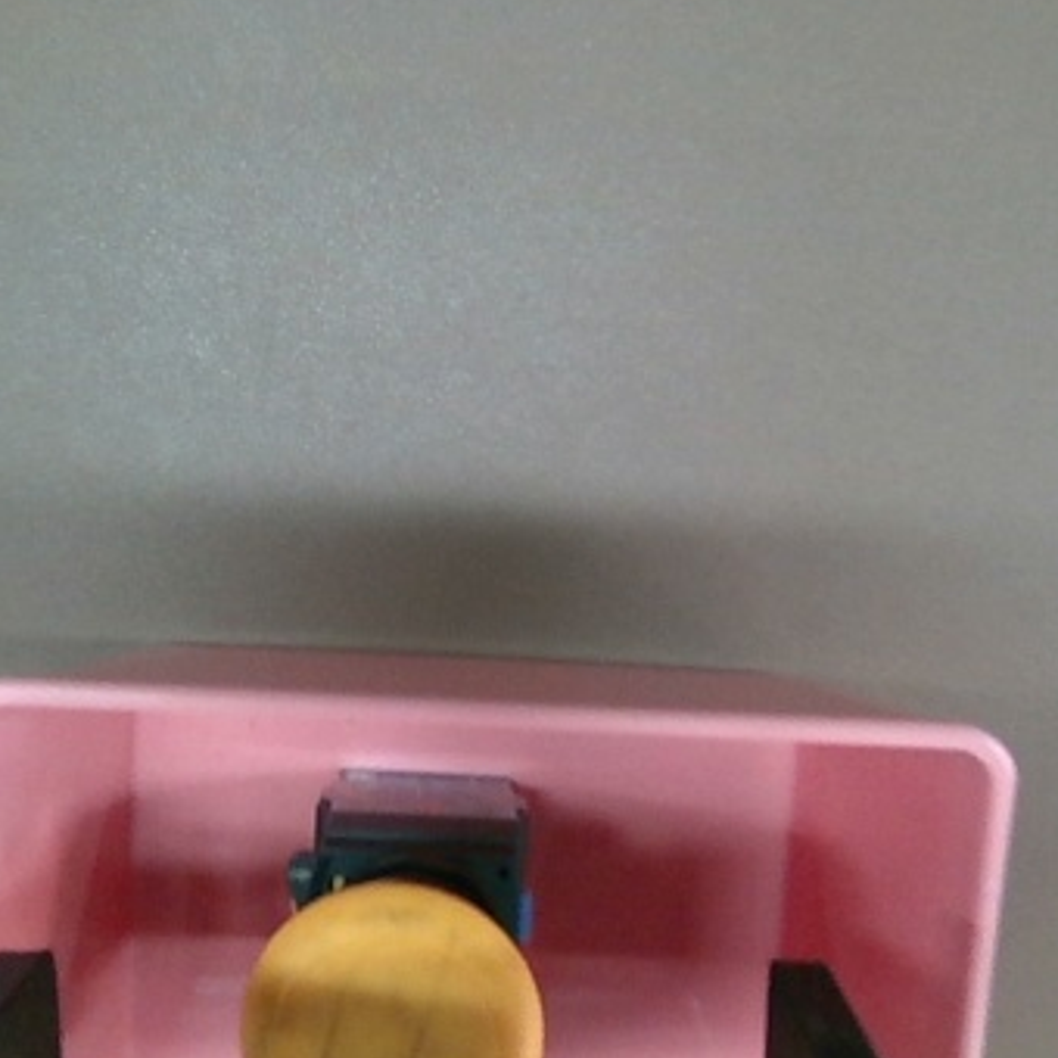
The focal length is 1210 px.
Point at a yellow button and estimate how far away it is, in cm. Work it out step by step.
Pixel: (393, 1006)
Opposite edges: (244, 1033), (543, 1033)
Span in the image = 543 - 244 = 299 px
Physical span ≈ 3.7 cm
Distance = focal length × physical span / span in the image = 1210 × 3.7 / 299 = 15.0 cm
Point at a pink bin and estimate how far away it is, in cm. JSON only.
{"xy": [732, 819], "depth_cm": 23.3}
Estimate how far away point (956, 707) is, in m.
0.236
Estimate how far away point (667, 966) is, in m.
0.236
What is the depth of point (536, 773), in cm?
22.9
